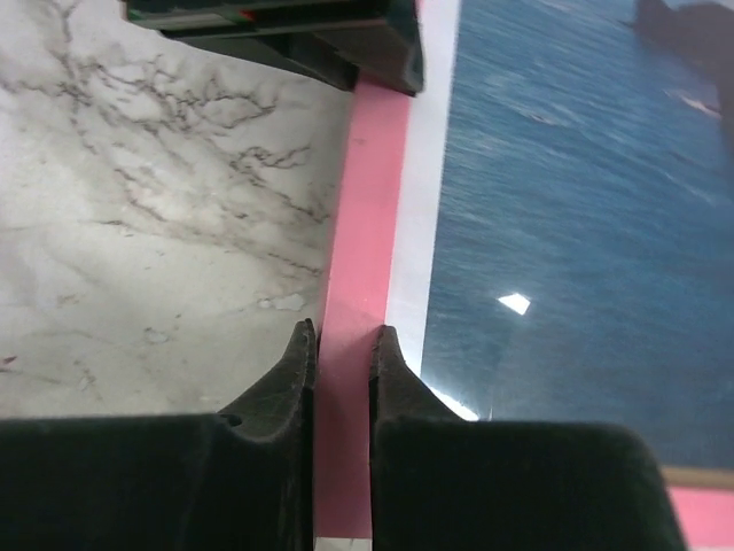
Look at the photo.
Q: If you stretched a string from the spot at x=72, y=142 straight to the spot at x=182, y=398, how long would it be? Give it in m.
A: 0.115 metres
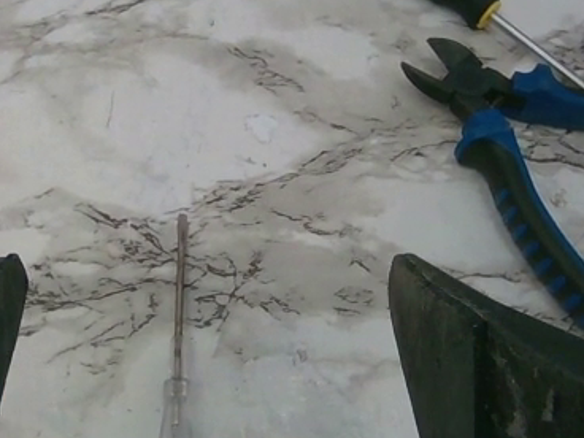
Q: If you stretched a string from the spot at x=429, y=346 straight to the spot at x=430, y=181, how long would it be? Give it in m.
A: 0.150 metres
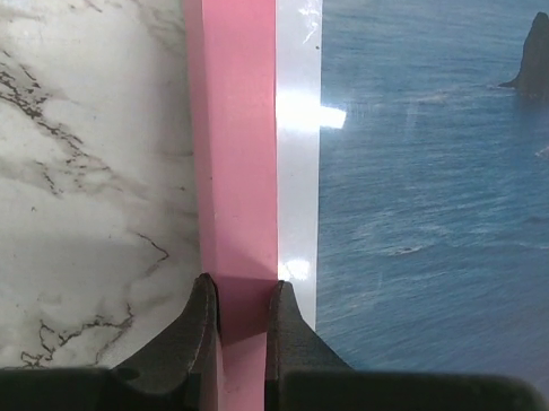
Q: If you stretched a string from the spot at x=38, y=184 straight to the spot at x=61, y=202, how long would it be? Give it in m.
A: 0.008 metres
